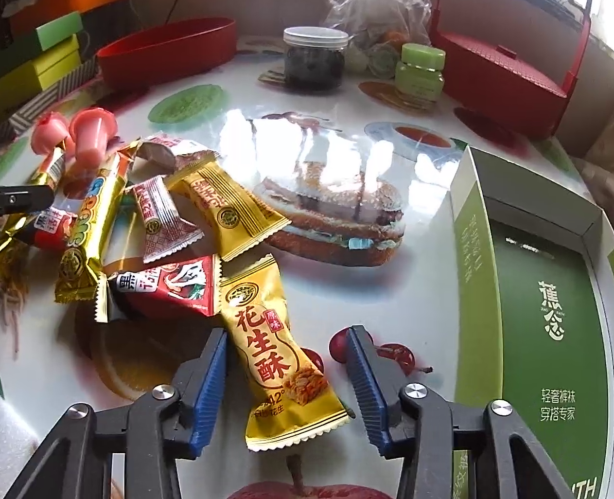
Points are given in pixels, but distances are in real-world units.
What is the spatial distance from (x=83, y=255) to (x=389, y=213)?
17.5cm

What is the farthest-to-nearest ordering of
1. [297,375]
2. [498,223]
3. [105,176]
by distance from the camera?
[498,223] → [105,176] → [297,375]

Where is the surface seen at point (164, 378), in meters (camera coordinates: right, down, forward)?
(-0.062, 0.057, 0.112)

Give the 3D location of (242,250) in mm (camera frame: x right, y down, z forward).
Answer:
(-31, 0, 141)

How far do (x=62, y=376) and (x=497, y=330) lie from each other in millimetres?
199

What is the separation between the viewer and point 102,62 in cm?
27.3

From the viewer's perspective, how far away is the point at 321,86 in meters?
0.290

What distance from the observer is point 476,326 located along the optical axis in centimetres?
11.4

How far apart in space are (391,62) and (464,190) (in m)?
0.255

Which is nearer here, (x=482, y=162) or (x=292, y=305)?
(x=292, y=305)

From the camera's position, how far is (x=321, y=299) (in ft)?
0.458

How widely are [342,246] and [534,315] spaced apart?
12.4 cm

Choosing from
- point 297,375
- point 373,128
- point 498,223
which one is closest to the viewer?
point 297,375

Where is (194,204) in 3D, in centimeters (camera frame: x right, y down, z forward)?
(-6.1, -2.5, 15.4)

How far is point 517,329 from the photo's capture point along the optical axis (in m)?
0.130

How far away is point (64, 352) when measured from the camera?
11.0 centimetres

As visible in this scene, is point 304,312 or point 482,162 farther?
point 482,162

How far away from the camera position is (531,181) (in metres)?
0.166

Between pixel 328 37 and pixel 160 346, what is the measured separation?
0.999 feet

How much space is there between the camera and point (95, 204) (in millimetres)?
140

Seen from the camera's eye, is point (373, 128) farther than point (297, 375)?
Yes

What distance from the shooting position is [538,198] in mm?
171

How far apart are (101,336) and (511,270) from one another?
23.3 centimetres
